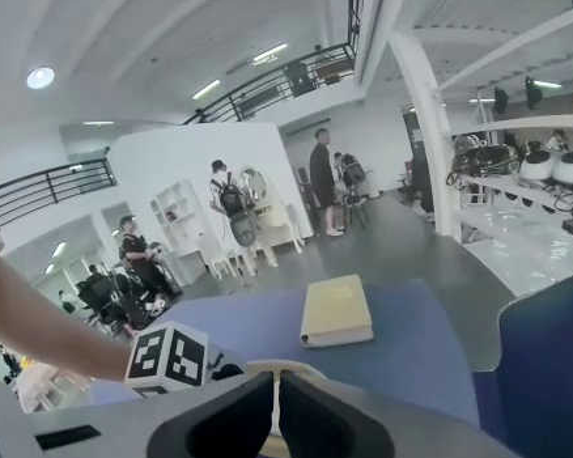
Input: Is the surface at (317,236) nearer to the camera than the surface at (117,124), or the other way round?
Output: the surface at (317,236)
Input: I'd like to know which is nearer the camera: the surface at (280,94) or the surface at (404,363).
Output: the surface at (404,363)
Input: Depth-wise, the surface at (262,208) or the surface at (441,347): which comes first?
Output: the surface at (441,347)
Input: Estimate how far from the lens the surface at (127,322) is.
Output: 1.65m
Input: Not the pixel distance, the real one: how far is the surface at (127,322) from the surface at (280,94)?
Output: 5.26m
